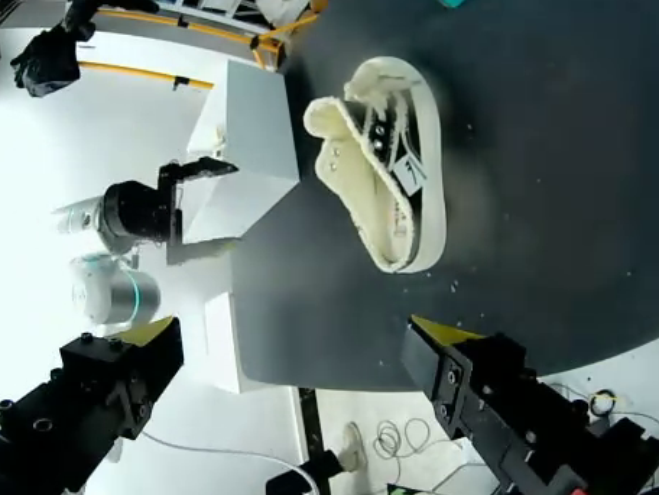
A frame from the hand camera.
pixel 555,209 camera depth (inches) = 8.2
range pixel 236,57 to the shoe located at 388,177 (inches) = 90.2
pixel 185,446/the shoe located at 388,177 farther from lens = pixel 185,446
